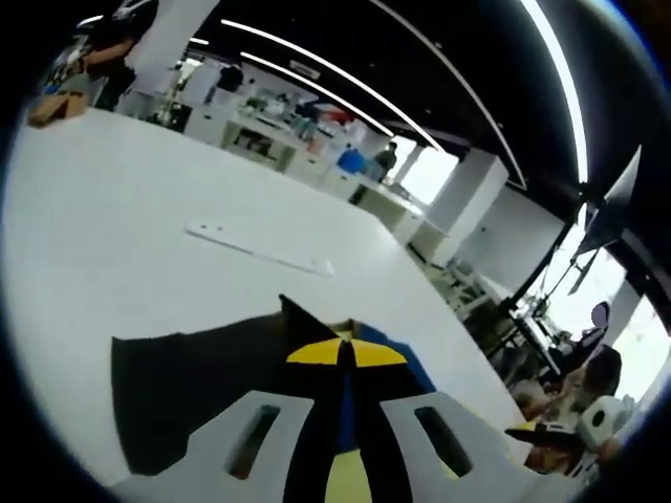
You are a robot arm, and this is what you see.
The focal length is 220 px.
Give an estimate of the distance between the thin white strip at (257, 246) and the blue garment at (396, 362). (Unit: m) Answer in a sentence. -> Between the thin white strip at (257, 246) and the blue garment at (396, 362), the distance is 0.37 metres.
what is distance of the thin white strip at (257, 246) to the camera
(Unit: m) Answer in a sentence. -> In this image, the depth of the thin white strip at (257, 246) is roughly 0.40 metres.
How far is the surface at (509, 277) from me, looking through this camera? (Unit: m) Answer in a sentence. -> Along the camera's viewing axis, the surface at (509, 277) is 3.31 metres out.
